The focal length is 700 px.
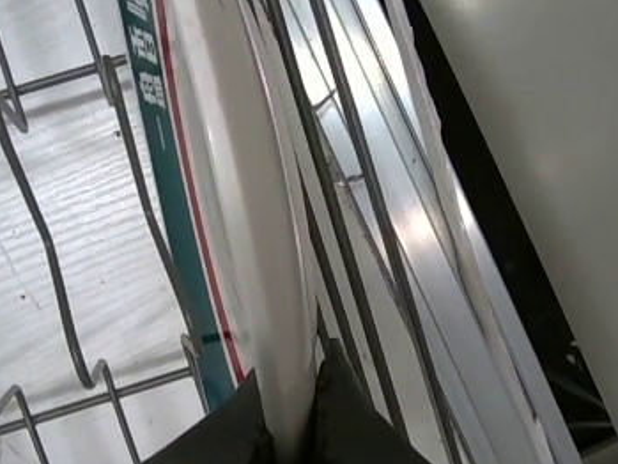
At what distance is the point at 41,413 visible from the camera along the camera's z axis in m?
0.264

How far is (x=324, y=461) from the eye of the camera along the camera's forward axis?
8.1 centimetres

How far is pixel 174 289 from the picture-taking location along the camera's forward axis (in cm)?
26.3

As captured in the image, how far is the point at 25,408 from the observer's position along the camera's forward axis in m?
0.263

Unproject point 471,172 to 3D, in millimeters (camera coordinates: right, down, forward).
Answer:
(64, -23, 271)

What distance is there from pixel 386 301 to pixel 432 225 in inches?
1.36

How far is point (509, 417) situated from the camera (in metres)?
0.273

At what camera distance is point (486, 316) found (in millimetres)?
269

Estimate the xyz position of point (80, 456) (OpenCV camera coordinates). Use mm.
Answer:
(-88, 87, 266)

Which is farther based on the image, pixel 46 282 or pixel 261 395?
pixel 46 282

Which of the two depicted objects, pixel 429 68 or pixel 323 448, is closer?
pixel 323 448

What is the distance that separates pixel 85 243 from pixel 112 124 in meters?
0.045

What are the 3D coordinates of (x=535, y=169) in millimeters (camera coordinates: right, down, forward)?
(82, -22, 248)

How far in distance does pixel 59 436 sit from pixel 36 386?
21 millimetres

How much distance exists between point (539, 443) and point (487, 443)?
0.021 meters

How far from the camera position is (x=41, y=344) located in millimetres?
264

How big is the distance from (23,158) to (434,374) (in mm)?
176

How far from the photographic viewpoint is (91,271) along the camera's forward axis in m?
0.265

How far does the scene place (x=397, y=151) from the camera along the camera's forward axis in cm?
26.8

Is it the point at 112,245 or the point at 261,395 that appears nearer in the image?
the point at 261,395

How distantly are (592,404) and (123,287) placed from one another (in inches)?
7.61
